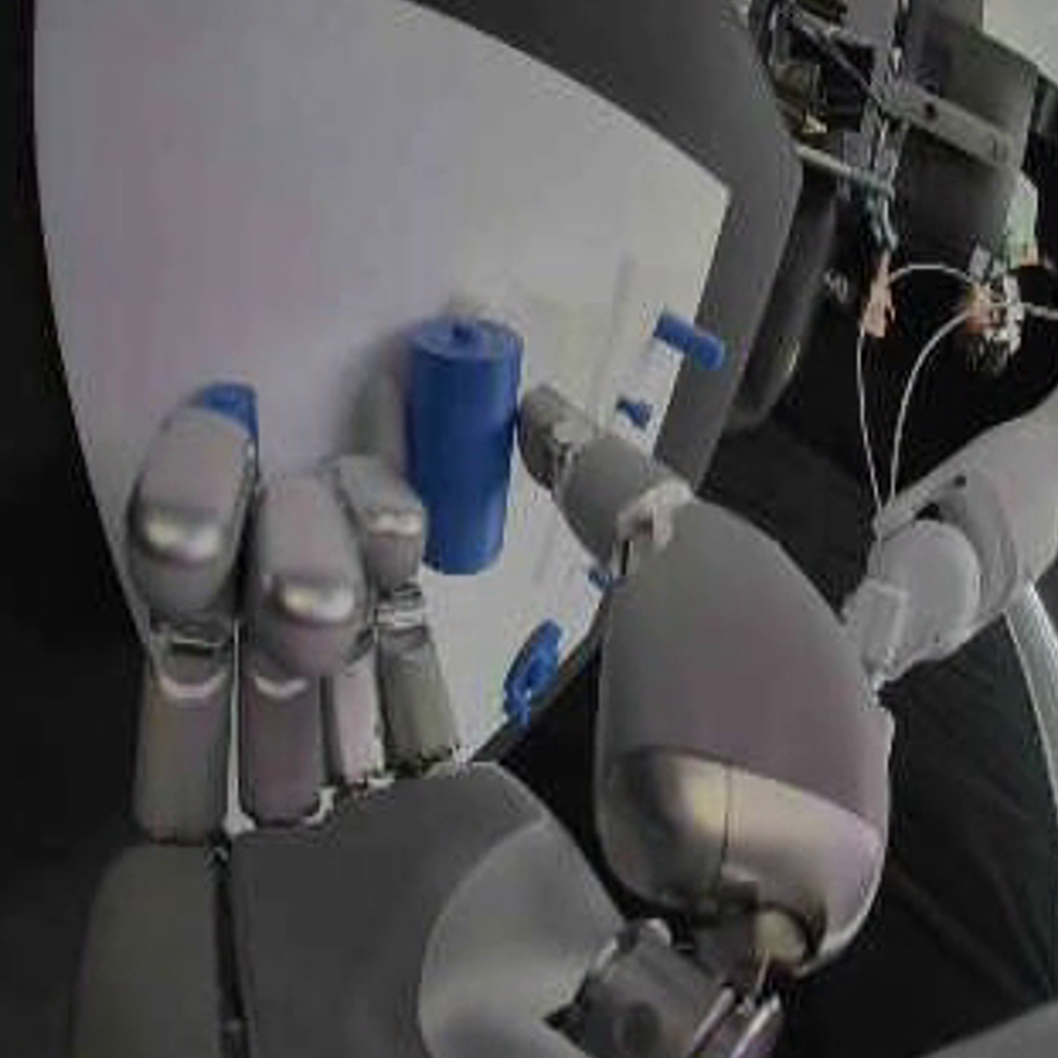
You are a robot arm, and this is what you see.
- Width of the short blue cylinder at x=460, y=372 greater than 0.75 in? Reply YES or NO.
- YES
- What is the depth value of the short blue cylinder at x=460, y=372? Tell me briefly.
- In camera coordinates, the short blue cylinder at x=460, y=372 has a depth of 0.121 m.
